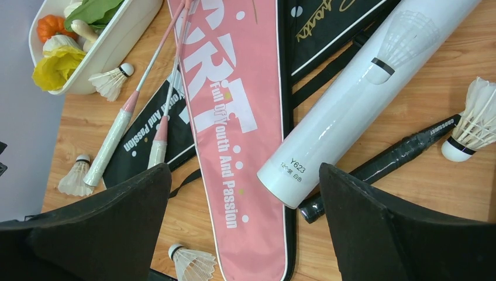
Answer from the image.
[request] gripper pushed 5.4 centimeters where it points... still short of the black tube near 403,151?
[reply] Yes
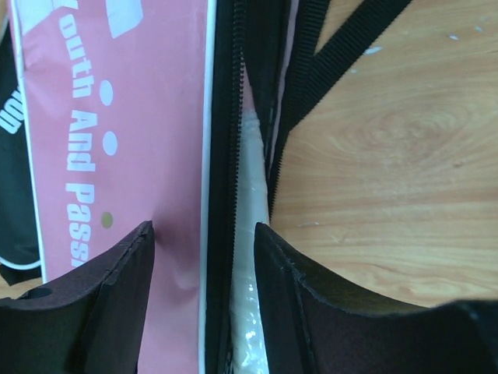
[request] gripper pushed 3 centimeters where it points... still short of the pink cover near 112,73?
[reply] Yes
